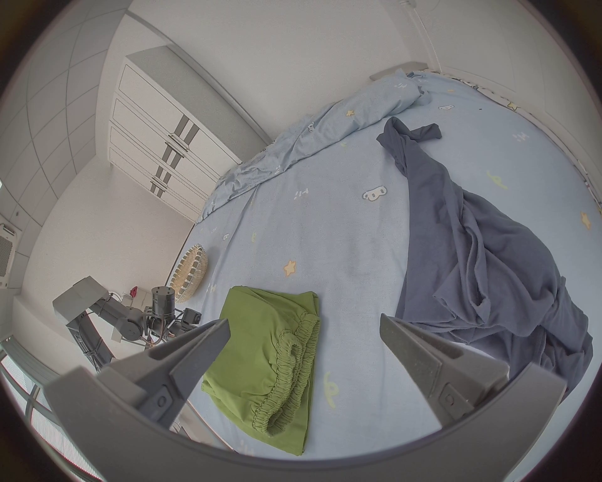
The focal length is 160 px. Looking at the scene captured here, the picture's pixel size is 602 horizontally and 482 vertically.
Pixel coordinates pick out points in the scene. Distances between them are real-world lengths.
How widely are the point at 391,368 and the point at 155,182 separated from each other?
8.581 feet

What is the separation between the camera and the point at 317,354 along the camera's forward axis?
220 mm

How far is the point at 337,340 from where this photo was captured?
214 mm

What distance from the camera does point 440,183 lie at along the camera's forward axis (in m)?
0.19

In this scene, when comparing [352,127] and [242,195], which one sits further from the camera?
[242,195]

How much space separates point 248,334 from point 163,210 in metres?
2.83

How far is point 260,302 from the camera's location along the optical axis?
29.7 cm

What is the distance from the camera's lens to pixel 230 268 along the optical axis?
0.50 metres

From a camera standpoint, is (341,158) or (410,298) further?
(341,158)

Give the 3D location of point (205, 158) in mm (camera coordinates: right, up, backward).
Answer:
(-883, 771, -1280)

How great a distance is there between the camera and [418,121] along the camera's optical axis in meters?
0.34

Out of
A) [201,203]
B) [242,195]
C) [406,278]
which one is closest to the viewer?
[406,278]

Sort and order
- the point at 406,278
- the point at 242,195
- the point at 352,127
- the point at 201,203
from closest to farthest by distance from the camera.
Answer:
the point at 406,278, the point at 352,127, the point at 242,195, the point at 201,203

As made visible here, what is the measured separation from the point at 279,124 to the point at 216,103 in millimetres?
648

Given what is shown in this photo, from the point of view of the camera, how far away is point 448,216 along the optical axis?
0.552ft

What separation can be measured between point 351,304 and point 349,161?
388 millimetres

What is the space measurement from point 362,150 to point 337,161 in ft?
0.27

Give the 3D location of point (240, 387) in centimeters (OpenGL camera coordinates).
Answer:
(-10.1, -24.5, -20.6)

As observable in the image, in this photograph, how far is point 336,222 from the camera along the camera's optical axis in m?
0.34

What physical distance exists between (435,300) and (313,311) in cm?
17.6

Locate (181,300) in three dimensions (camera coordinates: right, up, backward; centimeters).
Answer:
(-46.2, -22.8, -52.2)

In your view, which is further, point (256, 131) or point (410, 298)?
point (256, 131)

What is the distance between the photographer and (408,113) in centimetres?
38.2
